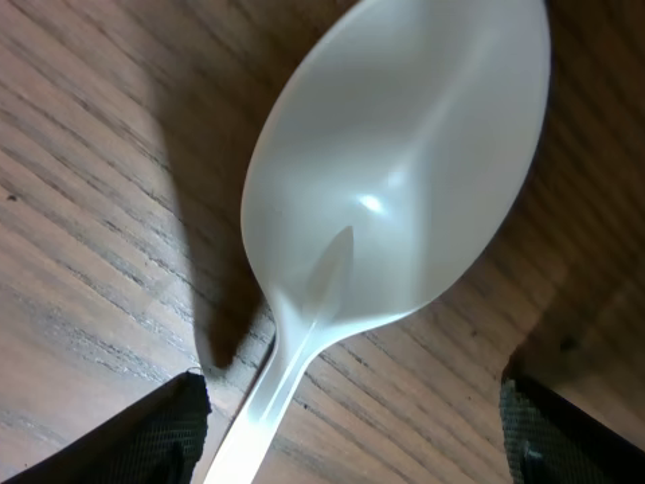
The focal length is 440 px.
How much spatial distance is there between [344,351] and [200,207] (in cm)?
4.3

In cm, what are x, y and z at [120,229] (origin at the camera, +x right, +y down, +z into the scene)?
(-3.9, -0.2, 8.6)

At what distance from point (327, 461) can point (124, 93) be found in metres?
0.098

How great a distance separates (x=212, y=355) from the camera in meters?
0.099

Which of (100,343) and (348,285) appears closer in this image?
(348,285)

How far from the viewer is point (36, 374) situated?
109 mm

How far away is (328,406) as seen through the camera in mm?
104

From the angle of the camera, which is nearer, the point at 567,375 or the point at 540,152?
the point at 540,152

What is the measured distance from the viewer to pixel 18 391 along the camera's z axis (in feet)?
0.369

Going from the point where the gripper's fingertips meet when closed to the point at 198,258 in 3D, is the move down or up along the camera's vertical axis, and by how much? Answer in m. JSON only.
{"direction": "up", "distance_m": 0.031}

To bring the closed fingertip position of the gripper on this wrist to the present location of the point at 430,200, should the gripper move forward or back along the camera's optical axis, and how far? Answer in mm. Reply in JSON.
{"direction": "back", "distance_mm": 24}

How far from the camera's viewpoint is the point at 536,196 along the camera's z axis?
7.3 centimetres

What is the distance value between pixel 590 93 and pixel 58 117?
3.41 inches

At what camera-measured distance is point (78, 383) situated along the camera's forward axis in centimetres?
10.9

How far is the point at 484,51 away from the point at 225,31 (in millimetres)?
38

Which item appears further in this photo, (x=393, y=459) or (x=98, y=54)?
(x=393, y=459)

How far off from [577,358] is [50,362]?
0.119 m

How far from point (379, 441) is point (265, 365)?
3.6 cm

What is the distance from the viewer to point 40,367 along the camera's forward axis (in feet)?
0.352

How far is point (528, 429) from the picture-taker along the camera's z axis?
7.9 cm

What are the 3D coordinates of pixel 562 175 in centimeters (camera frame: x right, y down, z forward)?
(4.0, -1.1, 7.1)

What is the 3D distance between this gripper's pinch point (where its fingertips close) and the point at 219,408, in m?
0.033

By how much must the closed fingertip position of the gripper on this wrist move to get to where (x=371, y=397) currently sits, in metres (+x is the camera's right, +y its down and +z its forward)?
(0.007, 0.002, 0.006)

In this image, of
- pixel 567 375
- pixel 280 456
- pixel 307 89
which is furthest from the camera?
pixel 280 456

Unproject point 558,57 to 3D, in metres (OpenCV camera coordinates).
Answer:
(0.035, -0.027, 0.062)

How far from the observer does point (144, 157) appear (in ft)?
0.256

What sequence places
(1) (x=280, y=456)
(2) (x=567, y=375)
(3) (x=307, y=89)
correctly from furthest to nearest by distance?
(1) (x=280, y=456) > (2) (x=567, y=375) > (3) (x=307, y=89)
